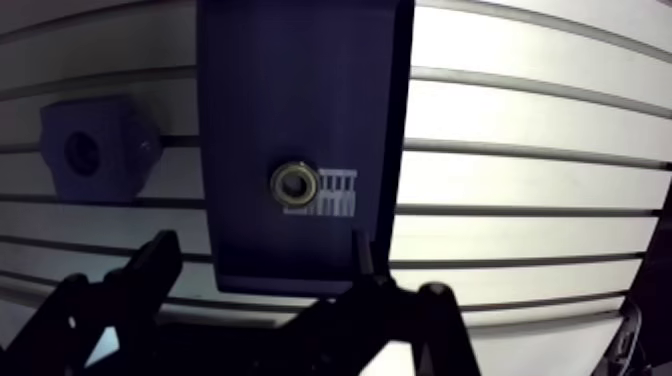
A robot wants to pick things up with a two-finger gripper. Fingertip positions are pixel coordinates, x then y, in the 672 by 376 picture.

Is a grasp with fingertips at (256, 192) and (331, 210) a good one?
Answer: No

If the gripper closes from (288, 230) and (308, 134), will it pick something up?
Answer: Yes

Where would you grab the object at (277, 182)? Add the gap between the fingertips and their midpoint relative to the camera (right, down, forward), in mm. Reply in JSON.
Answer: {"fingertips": [[258, 171], [336, 193]], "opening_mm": 56, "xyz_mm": [-24, -11, 261]}

